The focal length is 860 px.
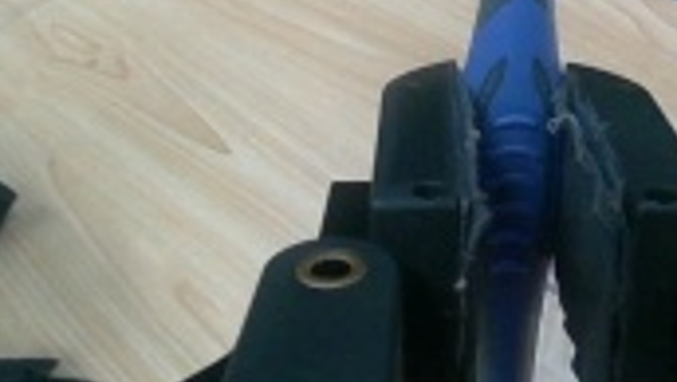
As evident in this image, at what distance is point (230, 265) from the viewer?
0.327 m

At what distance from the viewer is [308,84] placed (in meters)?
0.379

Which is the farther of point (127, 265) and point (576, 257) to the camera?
point (127, 265)

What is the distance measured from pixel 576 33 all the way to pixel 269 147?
0.485ft

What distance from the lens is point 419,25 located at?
1.293ft

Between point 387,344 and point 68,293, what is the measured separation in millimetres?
283

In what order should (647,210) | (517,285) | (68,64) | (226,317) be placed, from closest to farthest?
1. (647,210)
2. (517,285)
3. (226,317)
4. (68,64)

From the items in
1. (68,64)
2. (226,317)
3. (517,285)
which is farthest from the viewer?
(68,64)

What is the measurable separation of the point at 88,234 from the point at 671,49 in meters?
0.257

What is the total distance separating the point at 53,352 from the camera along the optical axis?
1.035 ft

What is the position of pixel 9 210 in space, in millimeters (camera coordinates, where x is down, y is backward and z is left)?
(7, -357, 130)

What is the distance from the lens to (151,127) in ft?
1.231

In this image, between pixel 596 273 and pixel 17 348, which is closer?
pixel 596 273

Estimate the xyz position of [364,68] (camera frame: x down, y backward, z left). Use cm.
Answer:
(-5.5, -38.0, -1.2)

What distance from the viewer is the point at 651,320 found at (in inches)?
3.01

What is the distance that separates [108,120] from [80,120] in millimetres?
12

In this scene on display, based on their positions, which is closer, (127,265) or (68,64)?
(127,265)

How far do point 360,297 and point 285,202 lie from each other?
27.1 centimetres

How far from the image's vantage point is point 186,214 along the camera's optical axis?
0.344 meters

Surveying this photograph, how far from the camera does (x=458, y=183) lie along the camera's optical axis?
0.078 metres

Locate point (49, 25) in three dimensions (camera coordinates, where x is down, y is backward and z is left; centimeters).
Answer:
(-8.2, -42.7, 14.0)

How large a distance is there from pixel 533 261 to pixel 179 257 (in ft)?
0.815

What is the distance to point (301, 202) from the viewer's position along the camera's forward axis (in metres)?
0.340
